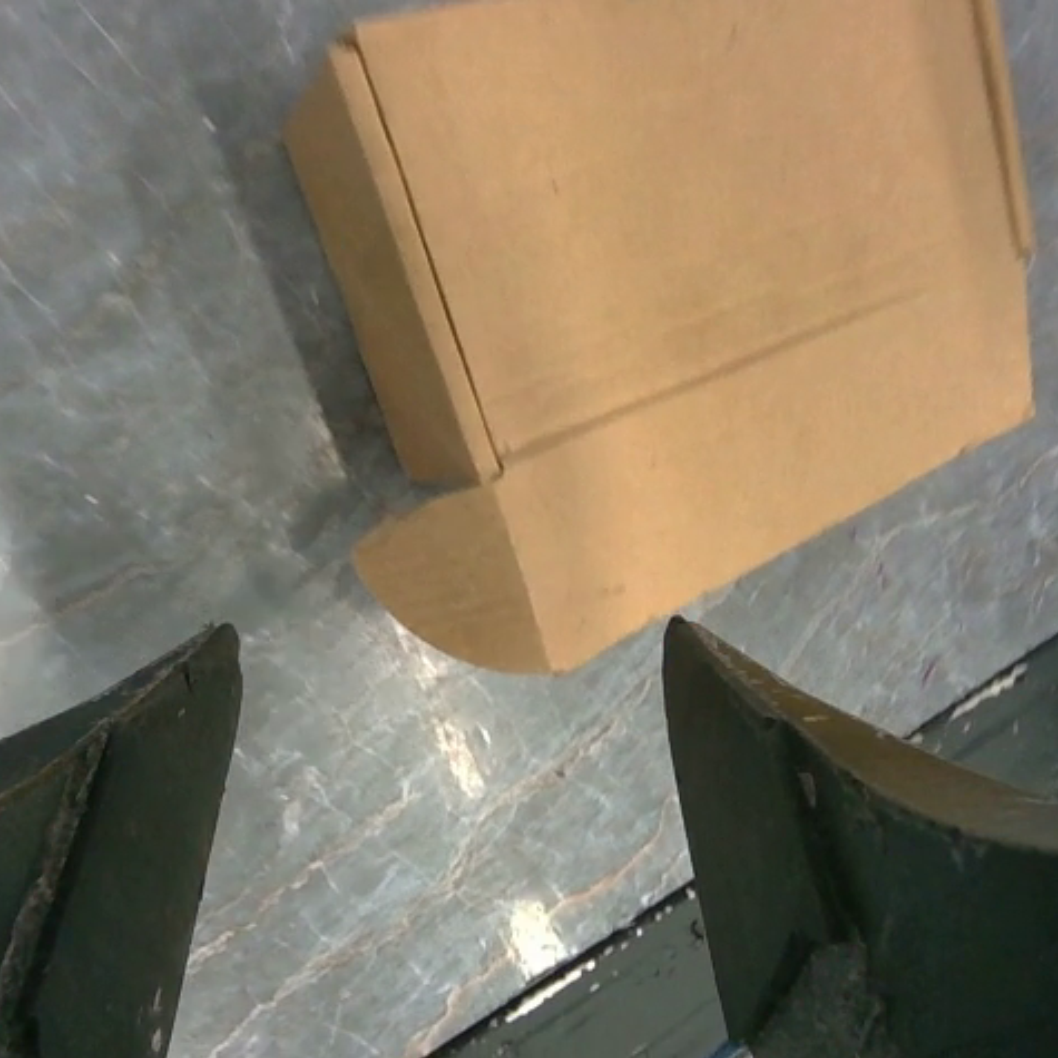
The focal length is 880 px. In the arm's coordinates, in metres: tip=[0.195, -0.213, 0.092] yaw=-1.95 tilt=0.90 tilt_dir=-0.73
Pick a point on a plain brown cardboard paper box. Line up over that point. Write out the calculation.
Plain brown cardboard paper box: at (678, 261)
Going straight down, the gripper lands at: (326, 600)
Offset right in the image ≈ 0.069 m
Offset up in the image ≈ 0.079 m
Image right, in the arm's axes = (cos(yaw), sin(yaw)) = (cos(-1.95), sin(-1.95)) = (-0.370, -0.929)
Image up, in the arm's axes = (-sin(yaw), cos(yaw)) = (0.929, -0.370)
Move = offset right × image right + offset up × image up = 0.069 × (-0.370, -0.929) + 0.079 × (0.929, -0.370) = (0.048, -0.093) m
Goal = tip + move = (0.195, -0.213) + (0.048, -0.093) = (0.243, -0.306) m
Distance to move = √(0.048² + (-0.093)²) = 0.105 m
Already lined up (within 0.02 m)? 0.105 ≥ 0.02, so no
